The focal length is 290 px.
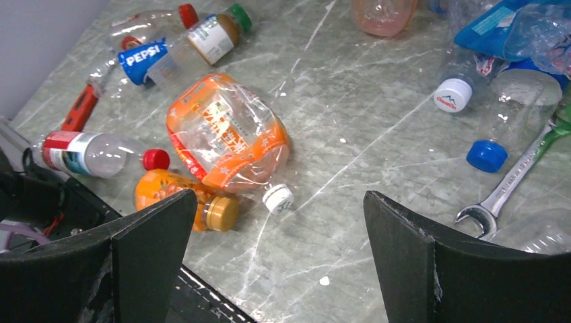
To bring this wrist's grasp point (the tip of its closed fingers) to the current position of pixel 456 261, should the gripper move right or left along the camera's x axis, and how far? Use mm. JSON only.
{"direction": "right", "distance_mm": 44}

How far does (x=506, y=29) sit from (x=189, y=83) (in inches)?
15.93

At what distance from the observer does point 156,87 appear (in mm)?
484

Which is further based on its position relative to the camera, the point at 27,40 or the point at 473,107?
the point at 27,40

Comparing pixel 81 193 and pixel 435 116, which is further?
pixel 81 193

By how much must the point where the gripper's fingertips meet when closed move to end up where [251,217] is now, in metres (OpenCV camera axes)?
(-0.041, 0.050, 0.201)

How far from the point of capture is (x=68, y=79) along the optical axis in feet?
1.865

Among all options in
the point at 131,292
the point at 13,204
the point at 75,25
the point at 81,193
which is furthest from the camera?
the point at 75,25

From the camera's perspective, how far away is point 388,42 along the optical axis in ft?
1.271

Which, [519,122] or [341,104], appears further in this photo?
[341,104]

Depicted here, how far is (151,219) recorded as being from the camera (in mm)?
104

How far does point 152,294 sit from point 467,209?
28.7 centimetres

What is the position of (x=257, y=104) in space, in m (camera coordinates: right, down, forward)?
(-0.039, -0.065, 0.345)

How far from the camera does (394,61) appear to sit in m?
0.374

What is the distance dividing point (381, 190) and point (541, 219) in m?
0.143

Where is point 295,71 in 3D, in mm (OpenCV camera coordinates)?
(7, -125, 413)

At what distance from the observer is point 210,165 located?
0.336 metres

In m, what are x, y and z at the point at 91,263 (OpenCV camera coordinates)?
(-0.050, 0.026, 0.073)

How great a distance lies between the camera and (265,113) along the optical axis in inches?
13.37

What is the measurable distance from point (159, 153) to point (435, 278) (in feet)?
1.208

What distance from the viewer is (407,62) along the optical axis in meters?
0.368

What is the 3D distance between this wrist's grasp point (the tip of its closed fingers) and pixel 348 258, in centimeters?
18.7

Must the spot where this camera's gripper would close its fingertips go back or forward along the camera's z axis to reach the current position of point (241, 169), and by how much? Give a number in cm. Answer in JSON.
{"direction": "forward", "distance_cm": 16.8}

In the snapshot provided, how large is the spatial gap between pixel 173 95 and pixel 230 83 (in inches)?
5.98

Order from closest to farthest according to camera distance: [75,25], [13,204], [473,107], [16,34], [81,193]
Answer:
[473,107], [13,204], [81,193], [16,34], [75,25]

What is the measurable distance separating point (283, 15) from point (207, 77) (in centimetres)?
18.8

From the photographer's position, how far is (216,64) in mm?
464
